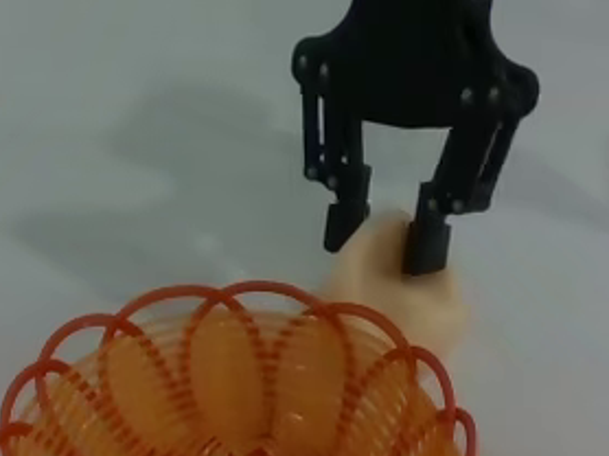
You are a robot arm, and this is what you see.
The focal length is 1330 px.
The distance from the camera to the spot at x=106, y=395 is 393 mm.
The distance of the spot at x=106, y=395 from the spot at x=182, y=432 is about 28 mm.
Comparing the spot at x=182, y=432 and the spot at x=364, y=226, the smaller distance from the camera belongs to the spot at x=182, y=432.
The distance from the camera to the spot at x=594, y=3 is 868 mm.
